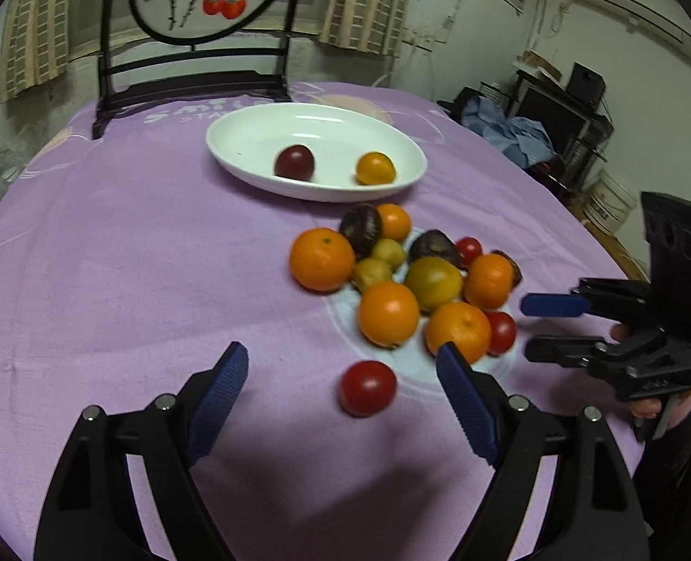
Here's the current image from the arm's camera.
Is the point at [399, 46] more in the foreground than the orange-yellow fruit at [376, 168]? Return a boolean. False
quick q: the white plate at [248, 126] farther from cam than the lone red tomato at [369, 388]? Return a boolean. True
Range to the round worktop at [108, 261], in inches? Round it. 6 inches.
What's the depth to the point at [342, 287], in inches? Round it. 8 inches.
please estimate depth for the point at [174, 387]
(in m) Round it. 0.13 metres.
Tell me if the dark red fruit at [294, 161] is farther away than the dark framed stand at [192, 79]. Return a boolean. False
